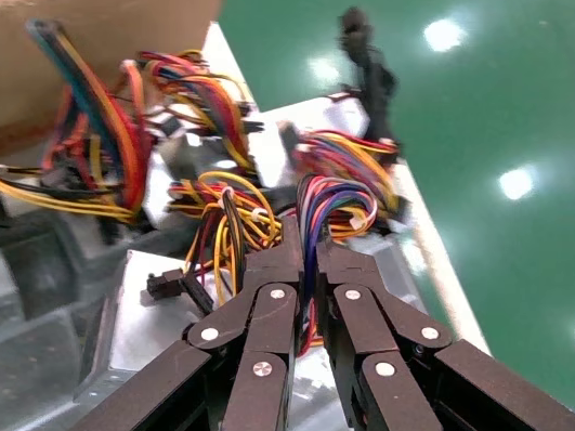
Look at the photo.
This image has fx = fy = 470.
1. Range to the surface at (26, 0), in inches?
About 12.7 inches.
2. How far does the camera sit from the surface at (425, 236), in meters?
About 0.668 meters.
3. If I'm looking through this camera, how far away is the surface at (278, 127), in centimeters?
About 43.7 centimeters.
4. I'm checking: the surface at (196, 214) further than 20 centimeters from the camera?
Yes.
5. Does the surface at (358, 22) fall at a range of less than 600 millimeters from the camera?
Yes.
